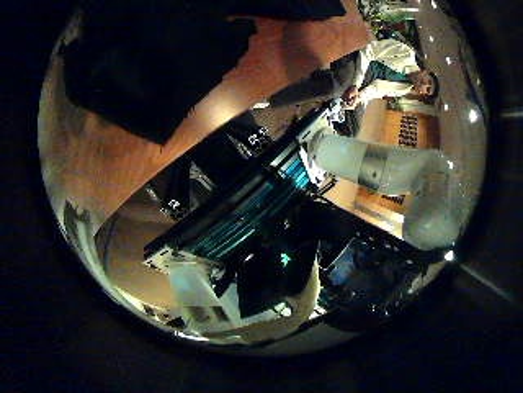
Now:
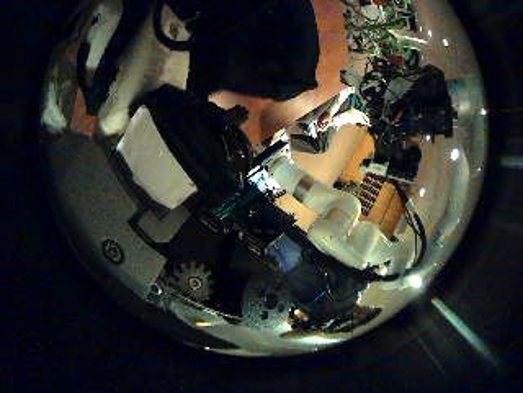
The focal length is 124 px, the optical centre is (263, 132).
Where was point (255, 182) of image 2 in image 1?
[290, 174]
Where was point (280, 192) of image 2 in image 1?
[327, 184]
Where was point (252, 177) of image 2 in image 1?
[284, 165]
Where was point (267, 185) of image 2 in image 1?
[308, 177]
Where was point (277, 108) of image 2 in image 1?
[306, 32]
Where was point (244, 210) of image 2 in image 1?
[277, 221]
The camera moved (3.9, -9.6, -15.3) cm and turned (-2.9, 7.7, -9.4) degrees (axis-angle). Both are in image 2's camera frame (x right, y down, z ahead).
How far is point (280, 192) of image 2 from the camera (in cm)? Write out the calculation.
Same point in image 1: (327, 184)
Lens distortion: too large to triangulate
Depth by eye ≈ 52.4 cm
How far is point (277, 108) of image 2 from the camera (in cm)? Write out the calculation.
Same point in image 1: (306, 32)
Lens distortion: too large to triangulate
Depth by eye ≈ 31.1 cm
